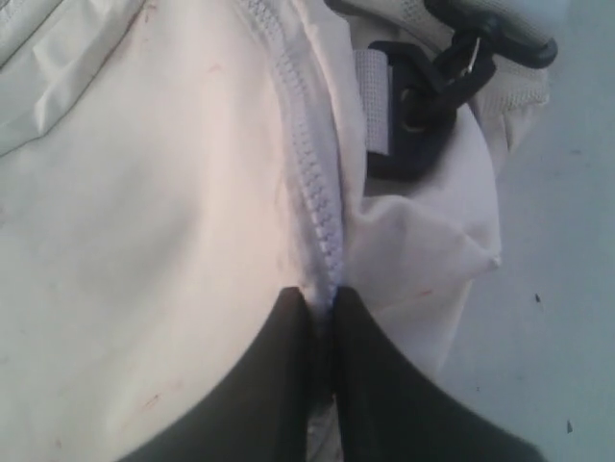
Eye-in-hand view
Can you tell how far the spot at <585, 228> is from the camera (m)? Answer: Around 0.21 m.
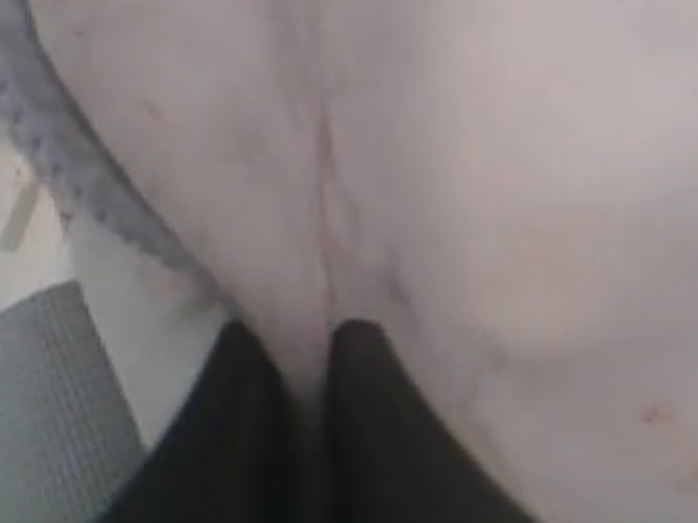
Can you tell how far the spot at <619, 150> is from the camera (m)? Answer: Around 0.24 m.
